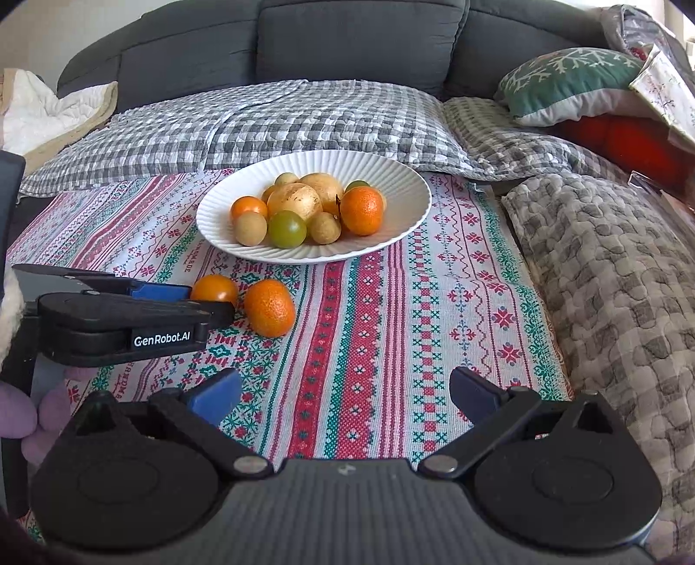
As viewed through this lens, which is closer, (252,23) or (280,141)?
(280,141)

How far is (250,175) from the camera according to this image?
329 millimetres

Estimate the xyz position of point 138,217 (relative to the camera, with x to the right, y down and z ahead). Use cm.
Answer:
(-26.4, -10.0, 34.4)

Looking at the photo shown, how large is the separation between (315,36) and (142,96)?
638mm

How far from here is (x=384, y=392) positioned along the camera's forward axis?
180mm

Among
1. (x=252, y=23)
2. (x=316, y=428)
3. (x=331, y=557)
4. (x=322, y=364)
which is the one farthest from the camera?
(x=252, y=23)

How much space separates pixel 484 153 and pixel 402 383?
348 millimetres

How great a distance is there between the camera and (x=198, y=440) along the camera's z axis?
0.06 meters

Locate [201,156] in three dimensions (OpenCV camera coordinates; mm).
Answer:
(-208, -201, 406)

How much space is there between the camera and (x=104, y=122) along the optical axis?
77.7cm

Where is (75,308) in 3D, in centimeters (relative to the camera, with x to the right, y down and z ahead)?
(-10.9, 0.5, 9.7)

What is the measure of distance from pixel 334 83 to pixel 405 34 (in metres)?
0.24

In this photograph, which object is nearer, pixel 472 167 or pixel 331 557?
pixel 331 557

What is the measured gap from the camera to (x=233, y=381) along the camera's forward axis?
0.11 m

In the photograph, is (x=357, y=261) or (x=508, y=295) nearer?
(x=508, y=295)

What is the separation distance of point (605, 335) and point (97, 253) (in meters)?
0.48

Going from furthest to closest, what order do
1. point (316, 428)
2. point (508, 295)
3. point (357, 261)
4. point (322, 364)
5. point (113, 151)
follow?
point (113, 151) > point (357, 261) > point (508, 295) > point (322, 364) > point (316, 428)

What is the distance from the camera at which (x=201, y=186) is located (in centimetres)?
38.4

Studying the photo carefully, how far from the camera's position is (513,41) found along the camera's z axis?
56.3cm

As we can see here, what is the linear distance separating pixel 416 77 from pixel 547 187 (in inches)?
23.96

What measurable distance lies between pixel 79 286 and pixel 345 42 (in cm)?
86.2

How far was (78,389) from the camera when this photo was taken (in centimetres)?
17.5

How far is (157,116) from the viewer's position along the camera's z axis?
503 millimetres
